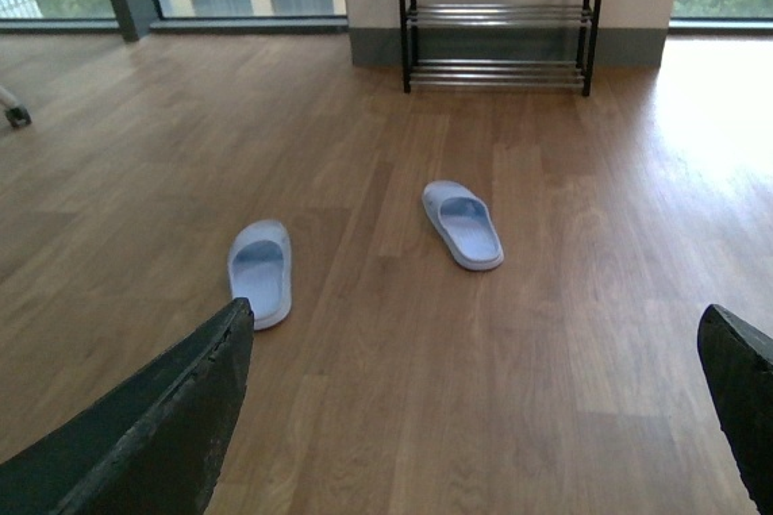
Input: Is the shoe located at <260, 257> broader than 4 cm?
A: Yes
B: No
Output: A
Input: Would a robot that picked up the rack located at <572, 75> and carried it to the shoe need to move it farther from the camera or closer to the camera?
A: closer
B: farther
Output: A
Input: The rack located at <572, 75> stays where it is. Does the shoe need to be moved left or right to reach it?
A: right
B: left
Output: A
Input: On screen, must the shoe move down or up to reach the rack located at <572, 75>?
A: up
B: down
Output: A
